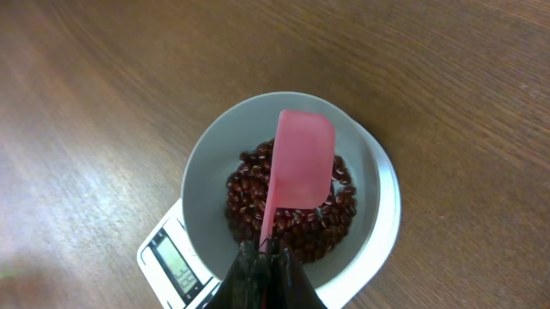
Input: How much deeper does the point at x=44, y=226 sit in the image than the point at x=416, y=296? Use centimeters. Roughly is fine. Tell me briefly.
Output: Around 13 centimetres deeper.
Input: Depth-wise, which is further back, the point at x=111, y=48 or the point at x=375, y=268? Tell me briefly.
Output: That would be the point at x=111, y=48.
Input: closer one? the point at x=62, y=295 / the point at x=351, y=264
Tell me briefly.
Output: It looks like the point at x=351, y=264 is nearer.
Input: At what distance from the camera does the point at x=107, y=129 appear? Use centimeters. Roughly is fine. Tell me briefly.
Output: 34 centimetres, roughly.
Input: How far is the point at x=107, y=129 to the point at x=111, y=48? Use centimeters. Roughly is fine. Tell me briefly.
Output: I'd say 12 centimetres.
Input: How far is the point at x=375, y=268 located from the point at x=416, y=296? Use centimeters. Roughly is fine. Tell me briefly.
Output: I get 4 centimetres.
